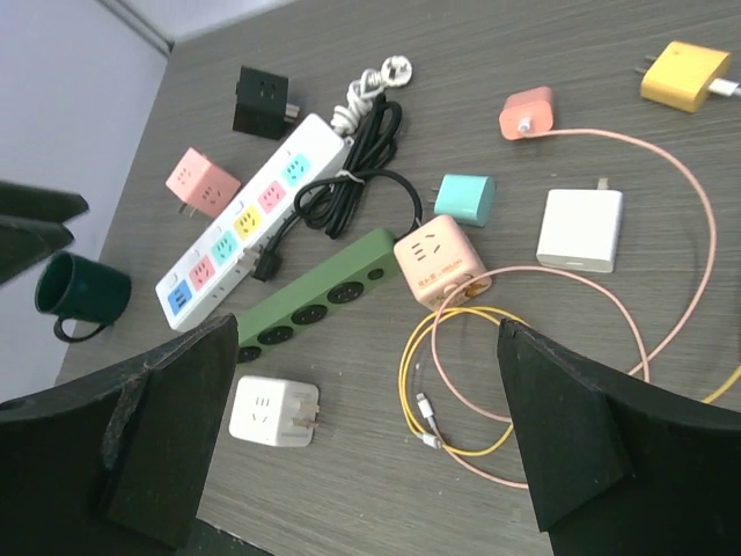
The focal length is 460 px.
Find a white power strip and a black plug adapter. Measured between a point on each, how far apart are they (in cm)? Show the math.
White power strip: pixel (222, 255), depth ≈ 53.0 cm
Black plug adapter: pixel (263, 112), depth ≈ 54.3 cm
Offset in the image plane ≈ 17.7 cm
Depth offset = 54.3 - 53.0 = 1.3 cm
Total distance = √(offset in the image plane² + depth offset²) = √(17.7² + 1.3²) = 17.7 cm
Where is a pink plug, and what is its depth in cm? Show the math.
Location: (204, 188)
Edges: (188, 204), (216, 165)
Apparent size = √((216 - 188)² + (204 - 165)²) = 48 px
Actual size ≈ 6.0 cm
Depth = focal length × actual size / apparent size = 460 × 6.0 / 48 = 57.5 cm
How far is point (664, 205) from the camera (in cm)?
34.4
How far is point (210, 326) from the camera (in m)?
0.133
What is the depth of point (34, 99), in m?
0.697
